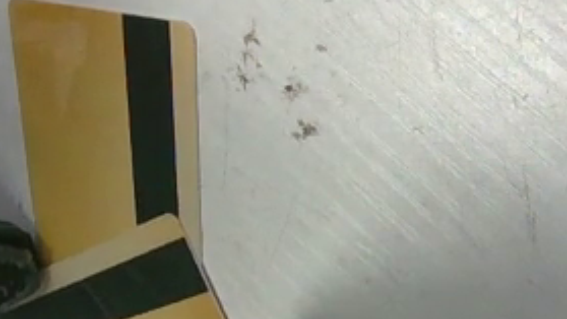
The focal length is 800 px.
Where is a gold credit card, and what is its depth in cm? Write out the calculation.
Position in the image: (106, 80)
Endpoints: (101, 11), (117, 236)
Size in pixels = √((117 − 101)² + (236 − 11)²) = 226 px
Physical size ≈ 4.9 cm
Depth = focal length × physical size ÷ size in pixels = 800 × 4.9 ÷ 226 = 17.3 cm
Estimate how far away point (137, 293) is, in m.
0.184
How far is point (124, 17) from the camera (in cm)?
15.8
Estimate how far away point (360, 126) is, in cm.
13.8
